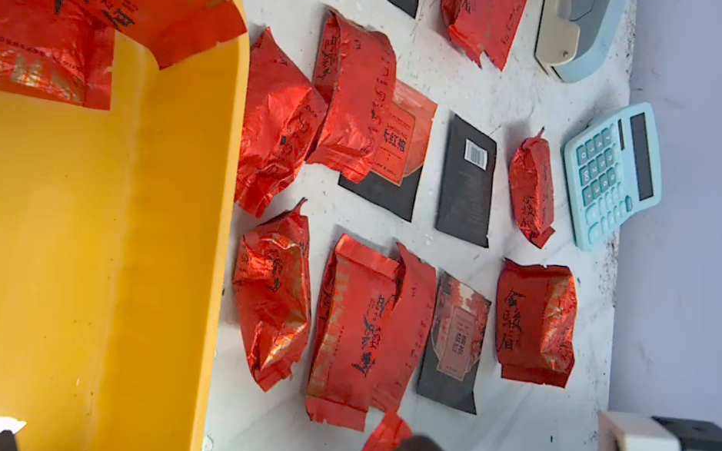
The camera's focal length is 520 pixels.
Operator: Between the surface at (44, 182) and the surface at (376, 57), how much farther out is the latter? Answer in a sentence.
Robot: The range offset of the surface at (376, 57) beyond the surface at (44, 182) is 0.139 m.
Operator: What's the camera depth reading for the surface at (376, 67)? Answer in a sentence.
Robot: From where the picture was taken, the surface at (376, 67) is about 0.334 m away.
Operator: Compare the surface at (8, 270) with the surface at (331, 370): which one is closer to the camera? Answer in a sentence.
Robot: In the comparison between the surface at (8, 270) and the surface at (331, 370), the closer to the camera is the surface at (8, 270).
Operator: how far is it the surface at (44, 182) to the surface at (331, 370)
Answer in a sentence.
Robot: The straight-line distance between the surface at (44, 182) and the surface at (331, 370) is 0.204 m.
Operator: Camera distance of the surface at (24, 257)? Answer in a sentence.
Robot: The surface at (24, 257) appears at a camera distance of 0.190 m.
